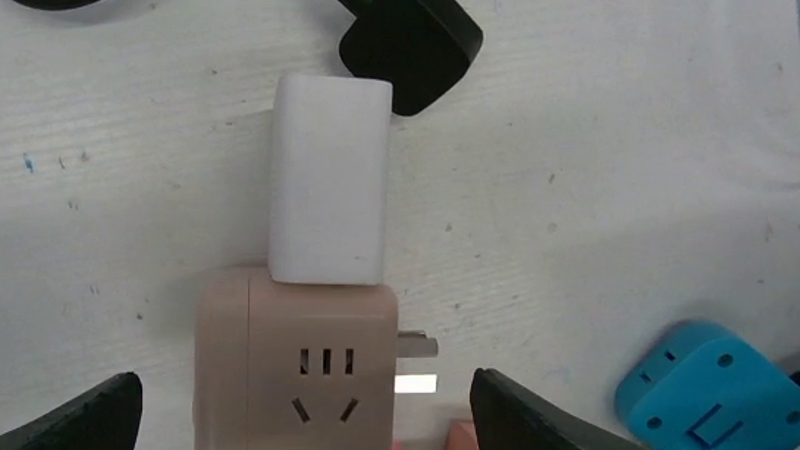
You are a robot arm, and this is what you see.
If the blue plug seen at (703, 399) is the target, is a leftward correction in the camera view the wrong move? yes
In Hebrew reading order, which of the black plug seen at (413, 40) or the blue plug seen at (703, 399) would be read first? the blue plug
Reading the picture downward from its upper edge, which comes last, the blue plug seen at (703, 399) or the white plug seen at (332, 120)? the blue plug
